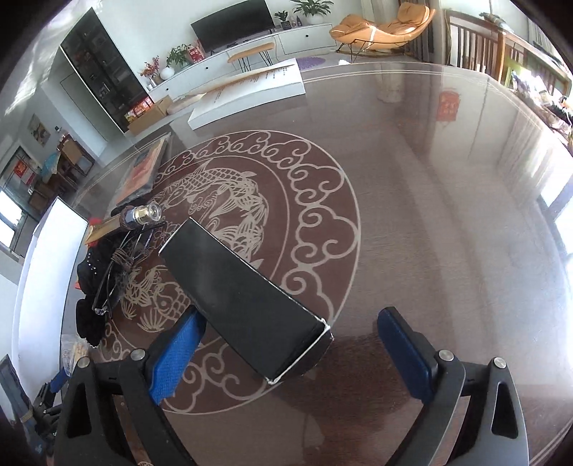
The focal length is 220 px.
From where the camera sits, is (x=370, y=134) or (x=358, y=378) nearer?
(x=358, y=378)

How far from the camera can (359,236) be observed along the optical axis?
0.15 metres

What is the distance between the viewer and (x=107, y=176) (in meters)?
0.41

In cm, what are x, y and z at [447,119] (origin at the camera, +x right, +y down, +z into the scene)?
(19.8, -16.0, 19.0)

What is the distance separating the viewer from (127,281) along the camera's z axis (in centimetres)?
20.2

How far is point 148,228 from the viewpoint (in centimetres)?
22.3

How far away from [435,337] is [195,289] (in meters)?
0.15

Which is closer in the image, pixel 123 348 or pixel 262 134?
pixel 123 348

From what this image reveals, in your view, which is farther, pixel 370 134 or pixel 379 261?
pixel 370 134

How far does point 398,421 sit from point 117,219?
1.013ft

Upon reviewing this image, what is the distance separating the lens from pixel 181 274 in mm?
118

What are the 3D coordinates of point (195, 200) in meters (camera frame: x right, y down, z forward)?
(-0.104, -0.050, 0.225)

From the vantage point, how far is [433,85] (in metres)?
0.23

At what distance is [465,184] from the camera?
148 mm

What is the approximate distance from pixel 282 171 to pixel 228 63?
8.909 ft

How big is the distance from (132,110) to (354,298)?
10.977ft

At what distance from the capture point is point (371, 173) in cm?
17.9

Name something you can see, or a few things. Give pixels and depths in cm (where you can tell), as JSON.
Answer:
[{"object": "black box", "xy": [243, 297], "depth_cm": 10.1}, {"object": "clear cap", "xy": [143, 214]}, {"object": "wrapped flat packet", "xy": [143, 172], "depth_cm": 26.3}, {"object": "white flat box", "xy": [250, 93], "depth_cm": 28.3}, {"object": "table", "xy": [429, 214], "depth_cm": 14.7}]
